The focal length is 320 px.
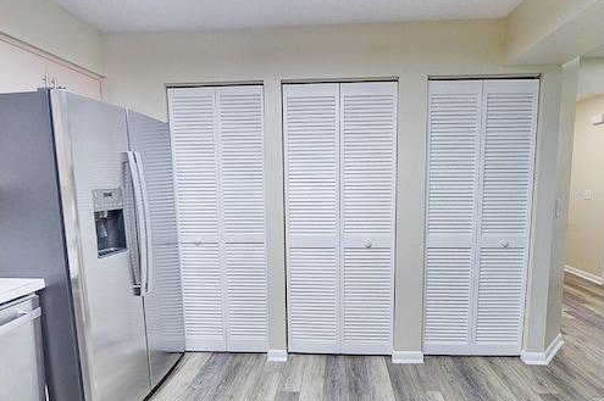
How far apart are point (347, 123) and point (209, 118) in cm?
104

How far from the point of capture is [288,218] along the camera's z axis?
8.01 feet

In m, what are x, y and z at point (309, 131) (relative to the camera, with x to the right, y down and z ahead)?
(0.06, -0.51, 2.38)

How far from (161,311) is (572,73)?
3333mm

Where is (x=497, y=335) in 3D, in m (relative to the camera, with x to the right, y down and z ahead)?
(1.53, 1.06, 2.32)

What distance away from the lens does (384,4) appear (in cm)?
202

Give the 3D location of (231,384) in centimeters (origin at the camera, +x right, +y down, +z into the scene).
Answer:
(-48, 128, 217)

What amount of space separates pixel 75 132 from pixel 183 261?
1.26 m

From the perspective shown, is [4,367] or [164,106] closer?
[4,367]

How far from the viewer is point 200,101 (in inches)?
97.4

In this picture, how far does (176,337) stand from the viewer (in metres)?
2.39

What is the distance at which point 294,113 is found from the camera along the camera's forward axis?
2.39m

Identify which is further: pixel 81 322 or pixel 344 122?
pixel 344 122

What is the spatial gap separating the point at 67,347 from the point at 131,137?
3.81 ft

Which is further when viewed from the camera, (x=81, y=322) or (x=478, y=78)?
(x=478, y=78)

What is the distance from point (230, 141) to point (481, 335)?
8.06 feet

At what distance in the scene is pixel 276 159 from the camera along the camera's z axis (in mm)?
2403

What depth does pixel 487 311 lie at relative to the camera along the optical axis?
7.61 feet

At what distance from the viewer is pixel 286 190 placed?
2.42m

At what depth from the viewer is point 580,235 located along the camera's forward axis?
4.25 meters

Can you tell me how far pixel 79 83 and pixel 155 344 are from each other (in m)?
1.86
